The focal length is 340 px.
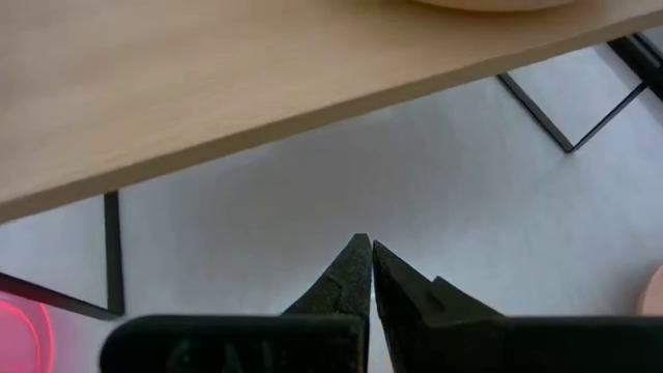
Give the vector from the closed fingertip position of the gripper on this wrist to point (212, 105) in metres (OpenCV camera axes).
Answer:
(-0.062, -0.054, 0.034)

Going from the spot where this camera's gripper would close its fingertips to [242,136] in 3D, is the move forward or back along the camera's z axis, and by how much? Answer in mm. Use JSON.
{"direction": "forward", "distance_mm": 29}

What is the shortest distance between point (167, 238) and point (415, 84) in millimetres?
221

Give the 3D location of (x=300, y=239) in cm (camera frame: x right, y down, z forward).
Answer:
(-2.5, 4.0, 26.1)

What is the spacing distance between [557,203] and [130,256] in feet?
1.123

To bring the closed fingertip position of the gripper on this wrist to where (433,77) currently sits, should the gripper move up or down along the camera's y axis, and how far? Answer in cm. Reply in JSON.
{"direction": "up", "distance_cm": 6.8}

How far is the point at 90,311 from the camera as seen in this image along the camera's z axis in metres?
0.209

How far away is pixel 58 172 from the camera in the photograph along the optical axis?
12.8 cm

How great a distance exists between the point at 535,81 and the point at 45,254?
464 mm

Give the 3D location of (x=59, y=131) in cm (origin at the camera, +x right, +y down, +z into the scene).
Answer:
(-11.4, -2.4, 13.8)

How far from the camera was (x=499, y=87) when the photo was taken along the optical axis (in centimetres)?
33.5

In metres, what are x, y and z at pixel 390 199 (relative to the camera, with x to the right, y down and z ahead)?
(0.046, 0.009, 0.276)

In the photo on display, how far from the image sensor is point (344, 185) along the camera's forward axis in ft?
0.929

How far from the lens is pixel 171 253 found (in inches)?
10.14

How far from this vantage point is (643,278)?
0.241m

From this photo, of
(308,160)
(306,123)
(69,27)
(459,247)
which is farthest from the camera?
(308,160)

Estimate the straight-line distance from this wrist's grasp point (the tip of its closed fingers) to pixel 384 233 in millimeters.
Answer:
156

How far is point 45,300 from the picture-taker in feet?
0.581

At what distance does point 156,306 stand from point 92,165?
147 mm

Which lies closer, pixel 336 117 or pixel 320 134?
pixel 336 117

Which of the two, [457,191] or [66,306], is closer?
[66,306]

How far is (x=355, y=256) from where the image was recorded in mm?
87

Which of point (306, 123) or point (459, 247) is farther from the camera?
point (459, 247)

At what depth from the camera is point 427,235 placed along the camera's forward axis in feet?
0.854

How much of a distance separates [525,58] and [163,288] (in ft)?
0.886

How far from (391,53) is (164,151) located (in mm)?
108

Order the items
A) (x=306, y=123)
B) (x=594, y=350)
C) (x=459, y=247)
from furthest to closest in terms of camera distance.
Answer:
(x=459, y=247) → (x=306, y=123) → (x=594, y=350)
